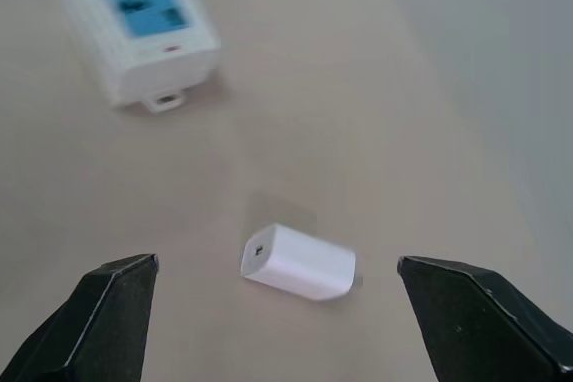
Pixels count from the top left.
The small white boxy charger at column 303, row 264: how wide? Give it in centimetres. Best guess: 3.1 centimetres.
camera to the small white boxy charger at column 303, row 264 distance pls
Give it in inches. That's 7.5 inches.
